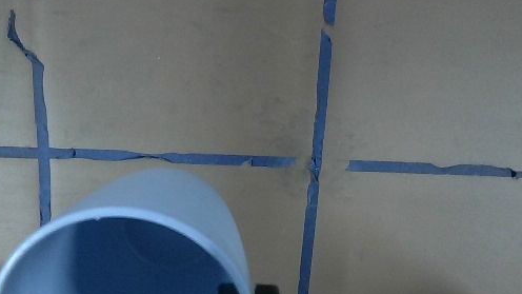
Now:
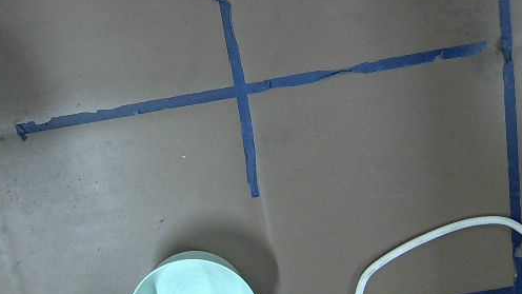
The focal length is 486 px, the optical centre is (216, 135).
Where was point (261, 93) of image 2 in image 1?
[64, 160]
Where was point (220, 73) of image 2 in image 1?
[24, 132]
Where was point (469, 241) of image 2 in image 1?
out of view
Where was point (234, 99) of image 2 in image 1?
[35, 160]
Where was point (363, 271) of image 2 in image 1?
out of view
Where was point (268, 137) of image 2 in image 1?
[66, 204]
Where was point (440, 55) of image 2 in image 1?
[248, 161]
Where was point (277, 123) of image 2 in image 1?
[76, 193]
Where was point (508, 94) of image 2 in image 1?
[310, 212]
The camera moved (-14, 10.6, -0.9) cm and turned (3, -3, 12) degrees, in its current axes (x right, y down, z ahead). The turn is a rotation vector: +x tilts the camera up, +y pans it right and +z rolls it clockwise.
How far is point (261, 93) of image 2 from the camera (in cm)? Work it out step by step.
In image 1: (64, 160)
Lens distortion: small
Without the rotation = (64, 160) rotated by (-3, 3, -12) degrees = (102, 213)
Disparity in x = 102 − 261 = -159 px
Pixels from centre = 102 − 216 = -114 px
Depth = (focal length × move right − pixels from centre × move ahead) / disparity = (486 × (-14) − (-114) × (-0.9)) / (-159) = (-6804 − 102.6) / (-159) = -6906.6 / (-159) = 43.4 cm
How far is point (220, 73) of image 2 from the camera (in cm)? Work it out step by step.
In image 1: (24, 132)
Lens distortion: small
Without the rotation = (24, 132) rotated by (-3, 3, -12) degrees = (58, 194)
Disparity in x = 58 − 220 = -162 px
Pixels from centre = 58 − 216 = -158 px
Depth = (focal length × move right − pixels from centre × move ahead) / disparity = (486 × (-14) − (-158) × (-0.9)) / (-162) = (-6804 − 142.2) / (-162) = -6946.2 / (-162) = 42.9 cm
